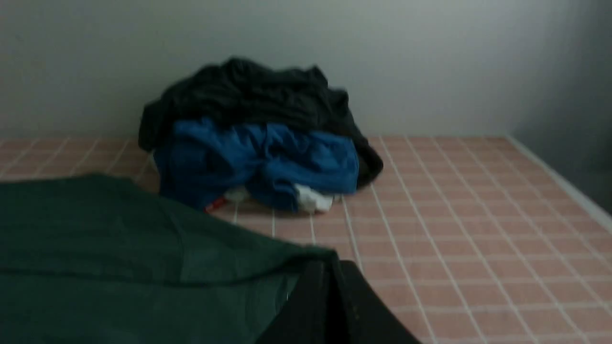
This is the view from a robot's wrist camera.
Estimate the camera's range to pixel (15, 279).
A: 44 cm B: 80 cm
A

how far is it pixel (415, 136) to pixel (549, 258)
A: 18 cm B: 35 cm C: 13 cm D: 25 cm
B

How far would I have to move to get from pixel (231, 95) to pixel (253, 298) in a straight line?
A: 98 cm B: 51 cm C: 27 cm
C

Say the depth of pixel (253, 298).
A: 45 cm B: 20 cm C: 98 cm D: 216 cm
A

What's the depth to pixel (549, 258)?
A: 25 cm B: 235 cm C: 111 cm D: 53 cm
D

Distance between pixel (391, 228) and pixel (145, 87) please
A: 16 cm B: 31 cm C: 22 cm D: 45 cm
D

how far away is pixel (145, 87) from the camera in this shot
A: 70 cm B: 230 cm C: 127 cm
A

